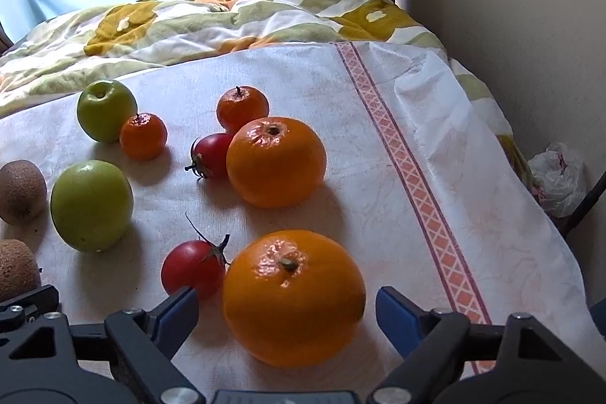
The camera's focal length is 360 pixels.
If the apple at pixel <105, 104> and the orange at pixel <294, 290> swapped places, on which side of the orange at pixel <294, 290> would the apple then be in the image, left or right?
right
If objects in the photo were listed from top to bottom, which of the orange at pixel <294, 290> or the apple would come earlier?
the apple
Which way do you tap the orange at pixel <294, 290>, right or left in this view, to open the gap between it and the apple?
right
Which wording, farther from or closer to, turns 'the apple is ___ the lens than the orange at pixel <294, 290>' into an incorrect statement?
closer to
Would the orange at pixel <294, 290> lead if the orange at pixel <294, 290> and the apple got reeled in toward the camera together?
yes
